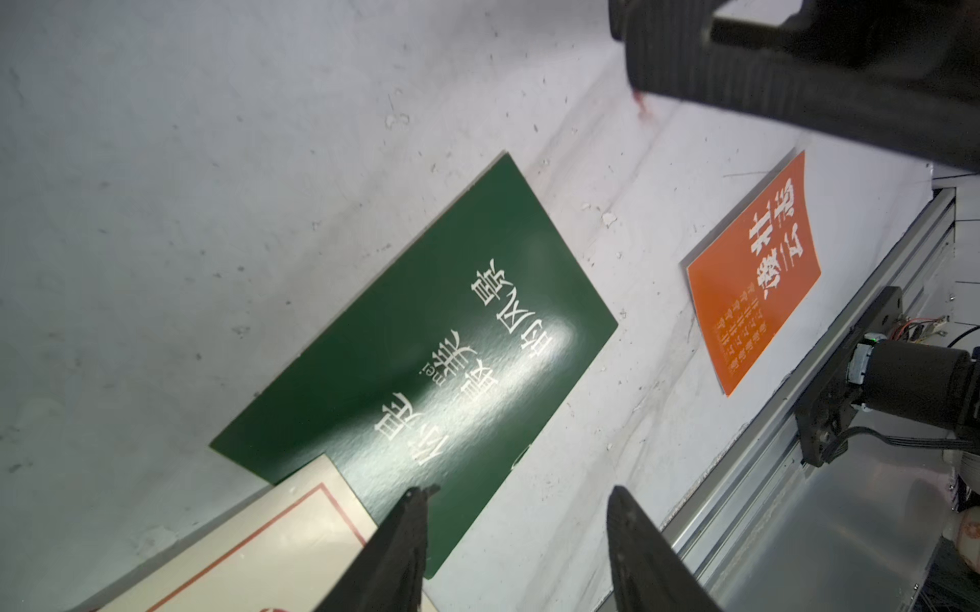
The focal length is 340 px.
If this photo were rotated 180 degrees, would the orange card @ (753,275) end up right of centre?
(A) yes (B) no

B

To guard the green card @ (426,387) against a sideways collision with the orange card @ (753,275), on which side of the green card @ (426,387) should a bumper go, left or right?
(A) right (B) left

A

